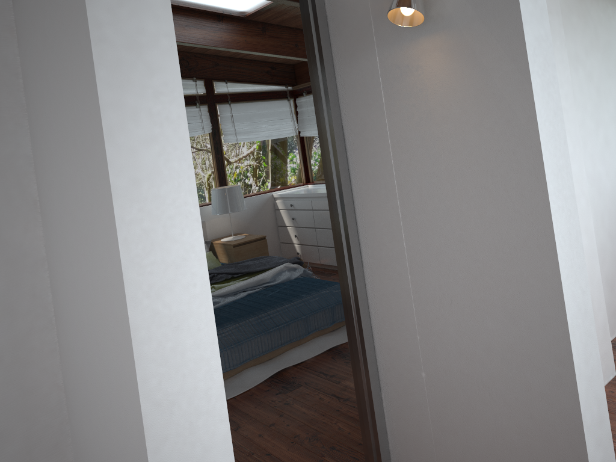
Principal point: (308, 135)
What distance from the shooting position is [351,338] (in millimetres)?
2043

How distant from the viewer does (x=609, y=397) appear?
2.59 m

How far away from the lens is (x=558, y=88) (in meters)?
1.54

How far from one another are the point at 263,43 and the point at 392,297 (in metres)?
3.78

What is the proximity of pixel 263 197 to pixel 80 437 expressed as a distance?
17.6 ft

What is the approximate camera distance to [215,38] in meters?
4.95

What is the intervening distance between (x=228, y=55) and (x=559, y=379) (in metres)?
5.67

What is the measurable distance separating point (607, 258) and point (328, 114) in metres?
2.34

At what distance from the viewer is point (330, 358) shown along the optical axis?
353 cm

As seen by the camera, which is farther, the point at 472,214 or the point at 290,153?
the point at 290,153

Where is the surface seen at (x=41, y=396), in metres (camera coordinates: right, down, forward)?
(-0.64, 0.63, 1.27)

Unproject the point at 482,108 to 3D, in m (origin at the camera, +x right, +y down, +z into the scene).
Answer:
(0.52, -0.08, 1.57)

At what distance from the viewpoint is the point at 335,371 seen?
3.32 metres

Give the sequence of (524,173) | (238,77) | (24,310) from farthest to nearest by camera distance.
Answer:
1. (238,77)
2. (524,173)
3. (24,310)

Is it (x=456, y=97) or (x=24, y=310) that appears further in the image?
(x=456, y=97)

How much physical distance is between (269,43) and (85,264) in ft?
14.6

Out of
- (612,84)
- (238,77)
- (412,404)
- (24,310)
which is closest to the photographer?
(24,310)

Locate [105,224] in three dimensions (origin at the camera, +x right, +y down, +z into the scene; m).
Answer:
(-0.36, 0.16, 0.93)

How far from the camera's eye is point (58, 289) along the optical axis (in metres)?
1.25

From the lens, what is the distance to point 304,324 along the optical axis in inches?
149

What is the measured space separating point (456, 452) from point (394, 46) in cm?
139

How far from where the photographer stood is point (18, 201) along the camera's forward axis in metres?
1.28

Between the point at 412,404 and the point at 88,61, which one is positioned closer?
the point at 88,61
